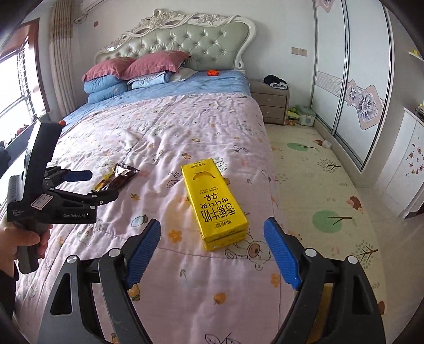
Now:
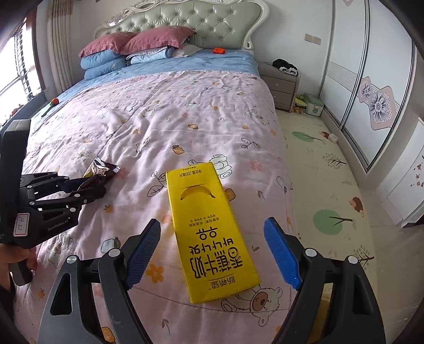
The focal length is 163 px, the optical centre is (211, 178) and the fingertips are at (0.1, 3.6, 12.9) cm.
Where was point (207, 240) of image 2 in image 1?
[212, 200]
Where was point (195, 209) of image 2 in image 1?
[203, 183]
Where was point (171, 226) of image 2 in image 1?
[187, 202]
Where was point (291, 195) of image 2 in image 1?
[275, 185]
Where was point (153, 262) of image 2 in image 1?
[173, 229]
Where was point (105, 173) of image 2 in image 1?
[127, 174]
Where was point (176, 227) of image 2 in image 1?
[192, 195]
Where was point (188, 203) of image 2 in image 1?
[198, 181]
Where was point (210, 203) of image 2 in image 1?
[212, 180]
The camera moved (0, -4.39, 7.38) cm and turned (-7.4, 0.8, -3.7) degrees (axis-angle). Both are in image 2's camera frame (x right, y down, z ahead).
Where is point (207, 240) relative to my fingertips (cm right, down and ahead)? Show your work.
Same point in image 1: (212, 200)
Lens distortion: small
Corrected for the turn = (212, 200) rotated by (7.4, -0.8, 3.7) degrees = (209, 179)
Shift in y = 179 - 240 = -61 px
Pixels from centre = 179 - 178 = 1 px
Depth = (focal length * move down - pixels from centre * move ahead) / shift = (163 * (-4.39) - 1 * 7.38) / (-61) = (-715.57 - 7.38) / (-61) = -722.95 / (-61) = 11.9 cm
Right of the camera ≈ -0.2 cm
Down from the camera ≈ 4.8 cm
Offset = (right, down, depth) - fingertips = (-0.2, 4.8, 11.9) - (0.1, 3.6, 12.9) = (-0.3, 1.2, -1.0) cm
Between the fingers? yes
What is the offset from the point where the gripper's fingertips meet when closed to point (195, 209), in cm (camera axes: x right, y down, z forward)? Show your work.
Same point in image 1: (203, 183)
Lens distortion: small
Corrected for the turn = (203, 183) rotated by (7.4, -0.8, 3.7) degrees = (201, 161)
Shift in y = 161 - 209 = -48 px
Pixels from centre = 161 - 178 = -17 px
Depth = (focal length * move down - pixels from centre * move ahead) / shift = (163 * (-4.39) - (-17) * 7.38) / (-48) = (-715.57 - (-125.46)) / (-48) = -590.11 / (-48) = 12.3 cm
Right of the camera = (x - centre x) * depth / focal length = (195 - 211) * 12.3 / 163 = -1.2 cm
Down from the camera = (y - centre y) * depth / focal length = (209 - 178) * 12.3 / 163 = 2.3 cm
Offset = (right, down, depth) - fingertips = (-1.2, 2.3, 12.3) - (0.1, 3.6, 12.9) = (-1.3, -1.3, -0.6) cm
Between the fingers? maybe
